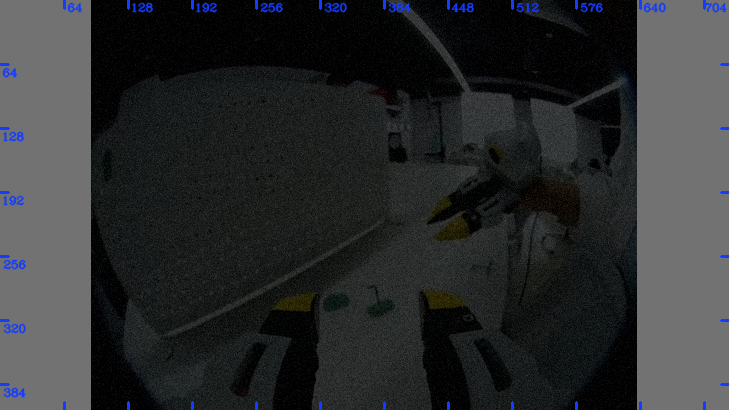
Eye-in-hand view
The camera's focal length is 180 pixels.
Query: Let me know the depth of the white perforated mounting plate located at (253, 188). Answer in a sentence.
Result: The camera is 10 inches from the white perforated mounting plate located at (253, 188).
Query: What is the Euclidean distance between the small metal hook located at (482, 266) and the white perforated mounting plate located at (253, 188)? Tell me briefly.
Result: About 18 inches apart.
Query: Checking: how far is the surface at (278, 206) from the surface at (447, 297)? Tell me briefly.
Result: Around 11 inches.
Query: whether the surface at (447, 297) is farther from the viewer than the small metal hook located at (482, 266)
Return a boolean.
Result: false
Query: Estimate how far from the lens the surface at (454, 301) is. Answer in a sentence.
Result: I'd estimate 3 inches.
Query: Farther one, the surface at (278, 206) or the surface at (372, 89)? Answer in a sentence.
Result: The surface at (372, 89) is the farther one.
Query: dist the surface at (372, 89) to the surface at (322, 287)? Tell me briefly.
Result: Roughly 179 inches.
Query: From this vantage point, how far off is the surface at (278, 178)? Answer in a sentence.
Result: Its depth is about 11 inches.
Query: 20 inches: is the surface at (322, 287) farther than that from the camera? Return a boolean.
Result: false
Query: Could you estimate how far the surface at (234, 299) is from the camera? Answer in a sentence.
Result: I'd estimate 9 inches.
